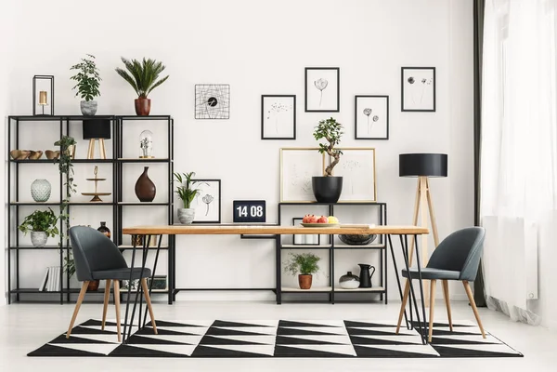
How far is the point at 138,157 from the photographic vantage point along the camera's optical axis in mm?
6383

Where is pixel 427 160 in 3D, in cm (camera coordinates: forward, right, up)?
(590, 139, 24)

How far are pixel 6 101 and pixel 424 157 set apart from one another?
4.18 metres

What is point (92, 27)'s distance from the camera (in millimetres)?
6477

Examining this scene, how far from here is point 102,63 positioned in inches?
255

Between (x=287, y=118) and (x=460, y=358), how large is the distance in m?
3.26

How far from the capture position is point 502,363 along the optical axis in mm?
3818

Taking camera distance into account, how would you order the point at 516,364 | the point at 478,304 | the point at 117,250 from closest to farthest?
the point at 516,364, the point at 117,250, the point at 478,304

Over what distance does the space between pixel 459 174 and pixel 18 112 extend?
458 centimetres

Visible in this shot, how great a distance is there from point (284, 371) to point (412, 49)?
13.2ft

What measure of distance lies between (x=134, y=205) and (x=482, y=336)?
136 inches

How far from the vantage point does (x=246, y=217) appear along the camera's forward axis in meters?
6.41

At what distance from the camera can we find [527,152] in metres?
5.07

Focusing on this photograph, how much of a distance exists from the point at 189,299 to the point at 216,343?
218cm

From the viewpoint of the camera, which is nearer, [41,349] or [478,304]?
[41,349]

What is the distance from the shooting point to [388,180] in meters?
6.49

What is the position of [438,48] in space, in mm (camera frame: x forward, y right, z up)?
(6512, 1655, 1415)

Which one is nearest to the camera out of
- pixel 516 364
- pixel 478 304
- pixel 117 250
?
pixel 516 364

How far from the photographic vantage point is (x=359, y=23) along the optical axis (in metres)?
6.51

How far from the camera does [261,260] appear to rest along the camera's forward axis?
6.45m

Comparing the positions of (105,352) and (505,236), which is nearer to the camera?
(105,352)

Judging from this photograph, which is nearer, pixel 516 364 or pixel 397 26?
pixel 516 364

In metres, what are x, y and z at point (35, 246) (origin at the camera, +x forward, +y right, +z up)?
(6.23, -2.40, -0.60)
